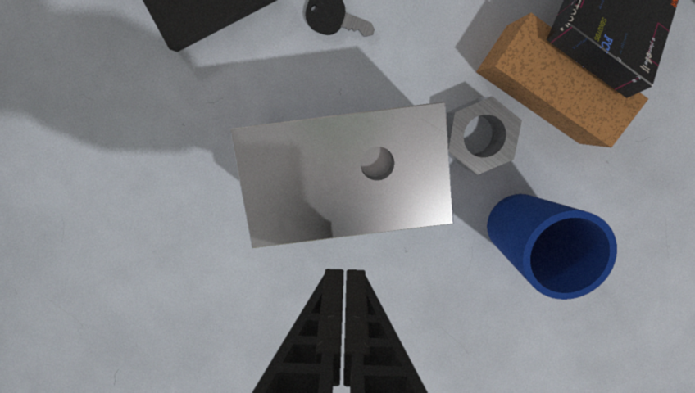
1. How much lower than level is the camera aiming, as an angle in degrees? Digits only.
78
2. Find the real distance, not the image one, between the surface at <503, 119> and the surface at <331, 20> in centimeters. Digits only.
11.3
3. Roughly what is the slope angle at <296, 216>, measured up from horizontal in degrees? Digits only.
0
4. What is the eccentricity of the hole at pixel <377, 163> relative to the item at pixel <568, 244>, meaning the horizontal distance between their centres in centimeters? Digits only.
11.0
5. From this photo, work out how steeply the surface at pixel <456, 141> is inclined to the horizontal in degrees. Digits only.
0
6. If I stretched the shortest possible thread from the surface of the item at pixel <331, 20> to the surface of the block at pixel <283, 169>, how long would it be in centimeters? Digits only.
4.2
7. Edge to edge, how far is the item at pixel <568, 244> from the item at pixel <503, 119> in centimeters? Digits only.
2.6
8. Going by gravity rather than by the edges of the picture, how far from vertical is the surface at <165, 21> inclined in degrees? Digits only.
90
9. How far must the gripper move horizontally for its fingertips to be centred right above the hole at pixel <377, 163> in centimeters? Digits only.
4.7
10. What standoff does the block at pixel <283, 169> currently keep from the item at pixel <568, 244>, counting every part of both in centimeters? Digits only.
4.3
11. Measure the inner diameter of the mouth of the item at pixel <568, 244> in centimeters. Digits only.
4.0
